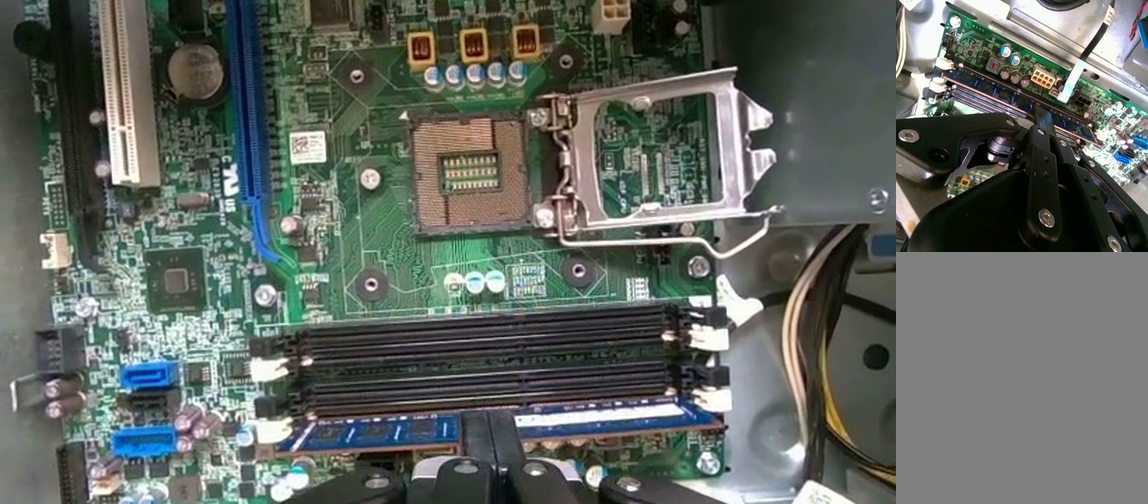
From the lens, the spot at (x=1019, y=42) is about 0.173m away.
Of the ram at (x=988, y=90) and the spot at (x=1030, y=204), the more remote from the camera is the ram at (x=988, y=90).
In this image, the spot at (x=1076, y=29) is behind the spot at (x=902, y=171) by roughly 0.109m.
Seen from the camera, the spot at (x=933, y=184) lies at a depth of 0.067m.
